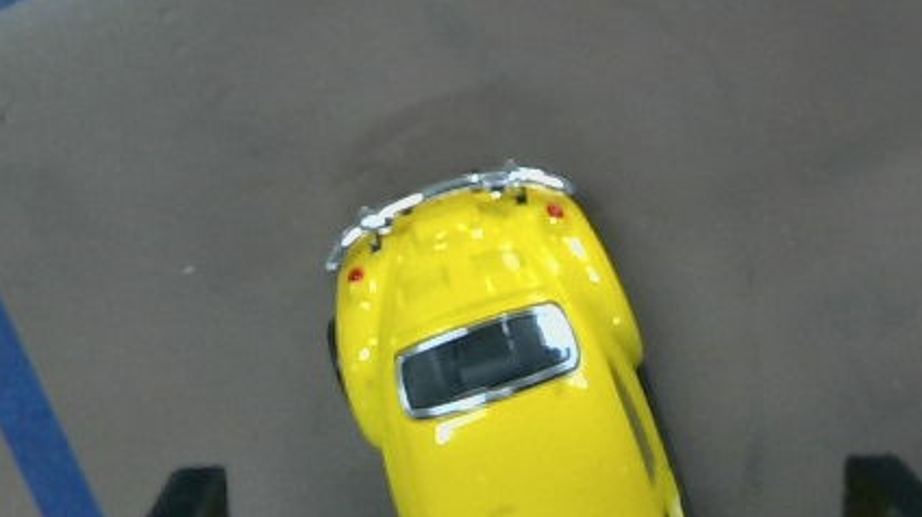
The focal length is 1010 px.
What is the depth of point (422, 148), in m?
0.174
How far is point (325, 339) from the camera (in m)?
0.177
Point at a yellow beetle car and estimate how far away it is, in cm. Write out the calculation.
Location: (486, 348)
Endpoints: (388, 478), (644, 393)
Apparent size = sqrt((644 - 388)^2 + (478 - 393)^2) = 270 px
Physical size: about 4.1 cm
Depth = focal length * physical size / apparent size = 1010 * 4.1 / 270 = 15.3 cm
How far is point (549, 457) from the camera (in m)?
0.145
